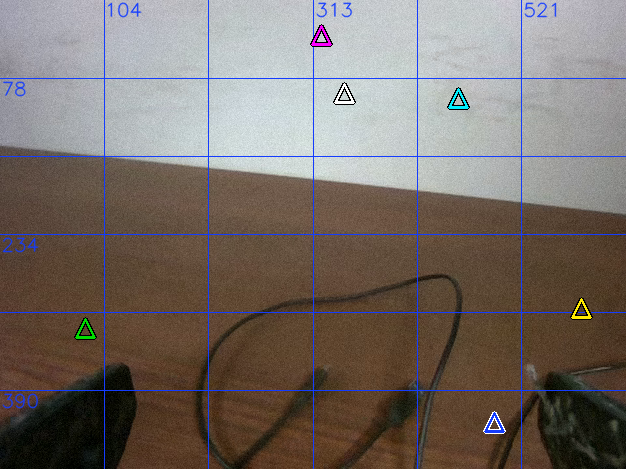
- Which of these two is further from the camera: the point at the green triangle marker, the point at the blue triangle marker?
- My answer is the point at the green triangle marker.
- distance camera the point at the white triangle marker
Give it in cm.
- Close to 57.8 cm.
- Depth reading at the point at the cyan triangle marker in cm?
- Roughly 54.4 cm from the viewpoint.
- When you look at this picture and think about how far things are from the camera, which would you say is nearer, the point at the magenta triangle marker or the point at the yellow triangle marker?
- the point at the yellow triangle marker
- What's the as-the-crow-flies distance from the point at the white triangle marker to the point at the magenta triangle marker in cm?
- About 7.8 cm, straight-line.
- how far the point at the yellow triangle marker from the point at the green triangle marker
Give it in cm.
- Somewhere around 44.2 cm.
